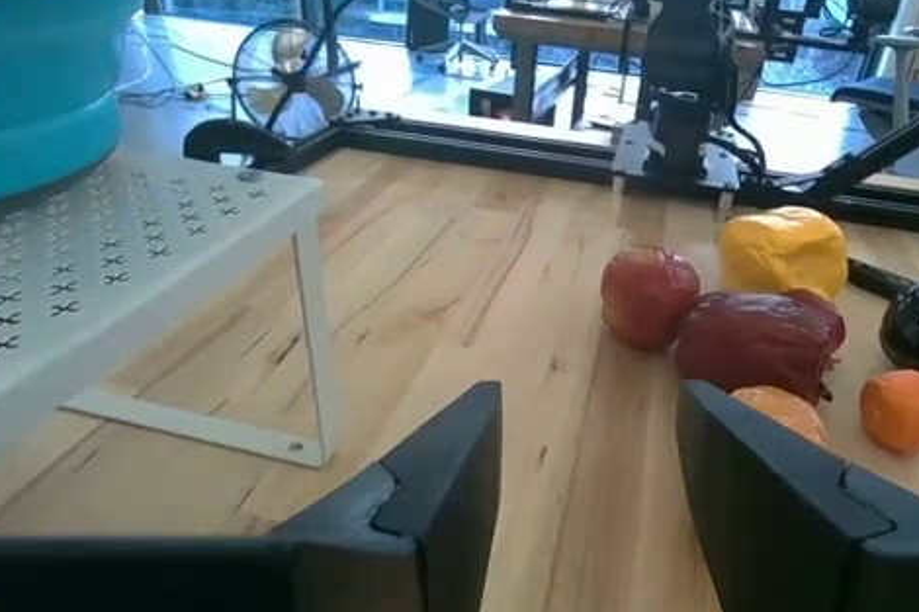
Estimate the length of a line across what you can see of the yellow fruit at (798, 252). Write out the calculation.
Real size ≈ 8.3 cm
Edges: (719, 244), (846, 257)
Apparent size = sqrt((846 - 719)^2 + (257 - 244)^2) = 128 px
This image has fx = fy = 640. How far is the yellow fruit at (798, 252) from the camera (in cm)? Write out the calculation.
Distance from the camera = focal length * real size / apparent size = 640 * 8.3 / 128 = 41.5 cm
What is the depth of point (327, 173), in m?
0.62
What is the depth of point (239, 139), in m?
0.58
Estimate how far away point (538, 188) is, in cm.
63.0
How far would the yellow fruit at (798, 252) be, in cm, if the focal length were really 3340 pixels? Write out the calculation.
Distance from the camera = focal length * real size / apparent size = 3340 * 8.3 / 128 = 216.6 cm
